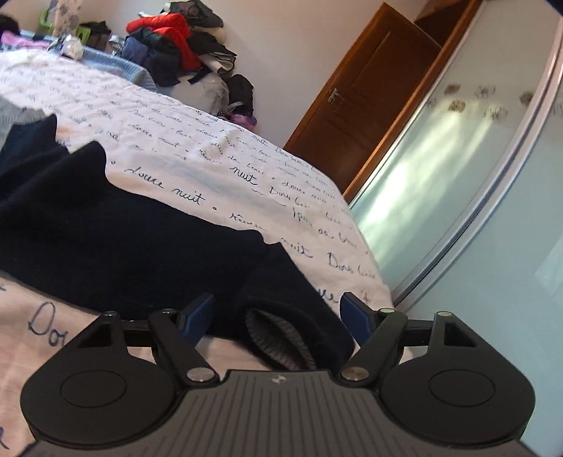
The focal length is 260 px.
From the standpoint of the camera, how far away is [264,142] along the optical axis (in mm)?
599

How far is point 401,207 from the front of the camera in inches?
38.42

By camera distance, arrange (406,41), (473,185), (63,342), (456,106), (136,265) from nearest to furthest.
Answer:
(63,342), (136,265), (473,185), (456,106), (406,41)

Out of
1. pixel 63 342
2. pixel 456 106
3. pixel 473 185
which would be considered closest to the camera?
pixel 63 342

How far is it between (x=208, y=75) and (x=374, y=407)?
2.14 meters

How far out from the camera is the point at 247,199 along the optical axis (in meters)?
0.32

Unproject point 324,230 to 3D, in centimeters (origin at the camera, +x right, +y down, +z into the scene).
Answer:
(6.4, -0.5, 36.0)

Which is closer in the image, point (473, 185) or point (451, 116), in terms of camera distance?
point (473, 185)

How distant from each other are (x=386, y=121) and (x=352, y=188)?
4.299 ft

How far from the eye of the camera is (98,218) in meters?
0.15

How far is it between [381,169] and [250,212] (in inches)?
46.52

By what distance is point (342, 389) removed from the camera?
0.05 m

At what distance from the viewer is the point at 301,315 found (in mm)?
146

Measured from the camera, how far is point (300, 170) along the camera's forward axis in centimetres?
58.0

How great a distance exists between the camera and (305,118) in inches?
87.80

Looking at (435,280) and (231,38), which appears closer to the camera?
(435,280)

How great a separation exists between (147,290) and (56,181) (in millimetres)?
102

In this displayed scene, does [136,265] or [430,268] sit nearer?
[136,265]

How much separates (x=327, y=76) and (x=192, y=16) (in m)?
1.28

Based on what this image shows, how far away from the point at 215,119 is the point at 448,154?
2.677ft

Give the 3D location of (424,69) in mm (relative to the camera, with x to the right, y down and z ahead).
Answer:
(1431, -1619, 1900)

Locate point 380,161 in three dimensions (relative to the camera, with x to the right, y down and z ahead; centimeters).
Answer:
(55.0, -39.1, 130.3)

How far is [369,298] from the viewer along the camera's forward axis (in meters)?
0.27
